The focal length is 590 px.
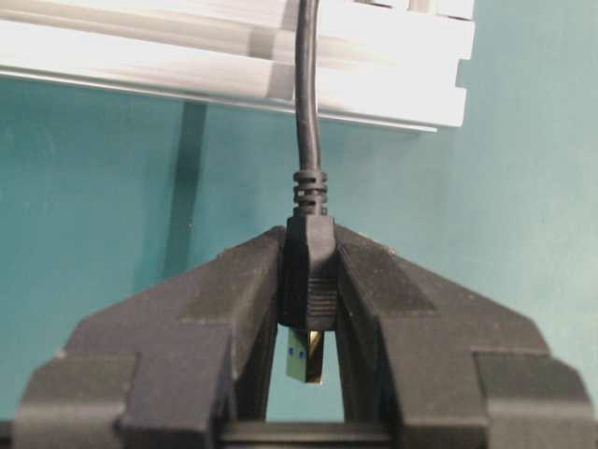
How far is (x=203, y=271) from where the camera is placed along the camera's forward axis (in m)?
0.107

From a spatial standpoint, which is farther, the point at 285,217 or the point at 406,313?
the point at 285,217

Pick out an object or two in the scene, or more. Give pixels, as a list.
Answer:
- wire [310,267]

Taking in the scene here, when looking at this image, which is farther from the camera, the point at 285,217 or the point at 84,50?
the point at 285,217

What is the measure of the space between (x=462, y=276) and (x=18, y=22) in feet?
0.501

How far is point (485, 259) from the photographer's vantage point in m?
0.200

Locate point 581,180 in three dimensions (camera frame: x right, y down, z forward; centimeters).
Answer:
(10.1, -1.4, 20.3)

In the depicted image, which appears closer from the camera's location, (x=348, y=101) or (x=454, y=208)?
(x=348, y=101)

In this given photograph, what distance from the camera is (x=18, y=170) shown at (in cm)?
17.7

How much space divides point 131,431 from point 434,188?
0.495 feet

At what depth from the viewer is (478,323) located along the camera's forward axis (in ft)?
0.266

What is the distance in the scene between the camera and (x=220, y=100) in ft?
0.535

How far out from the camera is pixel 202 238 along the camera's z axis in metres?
0.186

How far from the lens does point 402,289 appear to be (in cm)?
9.6

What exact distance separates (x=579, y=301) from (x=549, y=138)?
5.8 centimetres

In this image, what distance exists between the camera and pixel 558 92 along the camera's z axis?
0.200 m

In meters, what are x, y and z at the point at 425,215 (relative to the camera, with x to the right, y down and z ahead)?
(0.045, -0.002, 0.196)

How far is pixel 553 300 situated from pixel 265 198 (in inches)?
4.19
